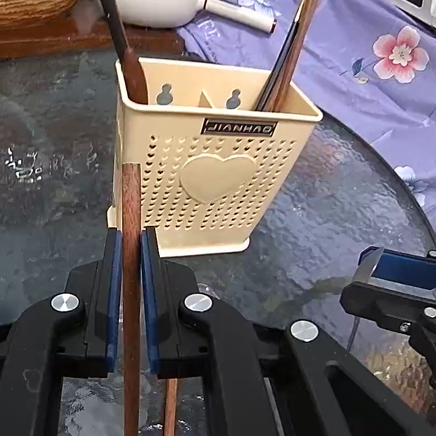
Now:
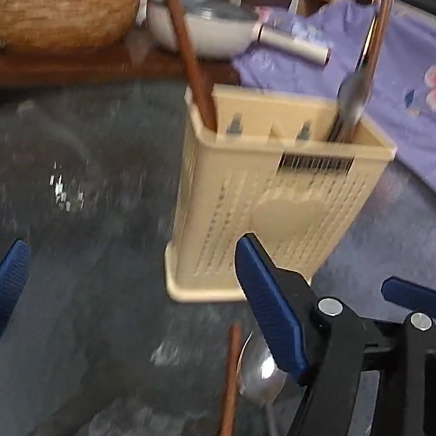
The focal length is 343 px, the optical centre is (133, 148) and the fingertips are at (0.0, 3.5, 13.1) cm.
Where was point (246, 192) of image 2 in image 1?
[173, 156]
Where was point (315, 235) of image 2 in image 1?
[245, 197]
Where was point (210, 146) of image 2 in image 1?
[135, 111]
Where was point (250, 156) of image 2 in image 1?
[173, 120]
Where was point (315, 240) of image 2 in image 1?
[247, 202]
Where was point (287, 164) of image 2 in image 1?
[210, 128]
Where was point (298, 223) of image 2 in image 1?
[228, 185]
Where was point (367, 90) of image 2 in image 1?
[295, 57]
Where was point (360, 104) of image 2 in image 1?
[290, 70]
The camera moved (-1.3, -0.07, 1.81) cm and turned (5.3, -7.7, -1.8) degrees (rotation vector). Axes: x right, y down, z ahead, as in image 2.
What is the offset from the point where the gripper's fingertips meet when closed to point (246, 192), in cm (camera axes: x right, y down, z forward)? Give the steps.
In image 1: (173, 156)
Lens distortion: too large to triangulate
Estimated depth ≈ 19.5 cm
Right of the camera ≈ 6.7 cm
Down from the camera ≈ 2.6 cm
From the fingertips = (right, down, depth) - fingertips = (6.7, 2.6, 19.5) - (0.0, 3.5, 13.1) = (6.7, -0.9, 6.4) cm
Between the fingers? no
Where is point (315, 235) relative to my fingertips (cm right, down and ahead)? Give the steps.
In image 1: (245, 197)
Lens distortion: too large to triangulate
Estimated depth ≈ 22.1 cm
Right of the camera ≈ 13.4 cm
Down from the camera ≈ 6.4 cm
From the fingertips = (right, down, depth) - fingertips = (13.4, 6.4, 22.1) - (0.0, 3.5, 13.1) = (13.4, 2.9, 9.0) cm
Between the fingers? no
